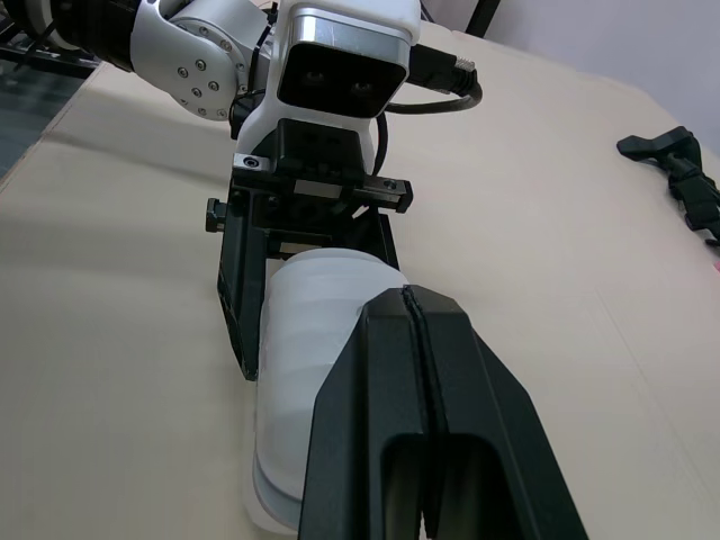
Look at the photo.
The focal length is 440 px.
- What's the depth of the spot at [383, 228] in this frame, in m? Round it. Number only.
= 0.18
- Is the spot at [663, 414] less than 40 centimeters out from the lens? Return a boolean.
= True
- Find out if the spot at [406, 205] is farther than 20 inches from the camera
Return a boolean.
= False
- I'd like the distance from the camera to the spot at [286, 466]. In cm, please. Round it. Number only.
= 9
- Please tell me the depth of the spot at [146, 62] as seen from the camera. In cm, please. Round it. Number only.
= 24
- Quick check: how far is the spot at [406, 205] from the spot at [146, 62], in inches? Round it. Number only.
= 7
